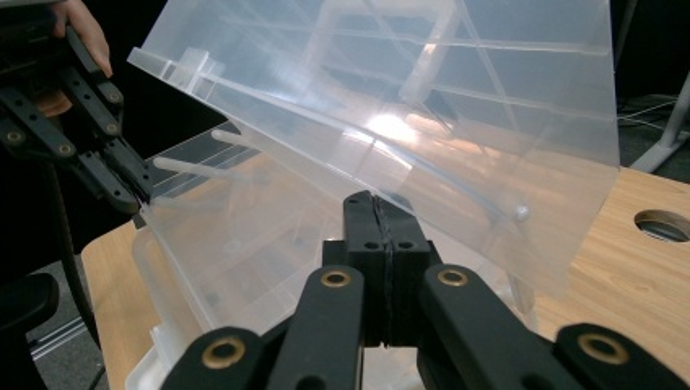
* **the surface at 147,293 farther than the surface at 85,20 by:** 20 cm
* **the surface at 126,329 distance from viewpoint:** 38 cm
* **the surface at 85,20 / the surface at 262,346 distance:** 26 cm
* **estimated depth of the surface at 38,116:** 19 cm
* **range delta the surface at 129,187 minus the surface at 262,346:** 16 cm
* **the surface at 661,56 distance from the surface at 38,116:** 220 cm
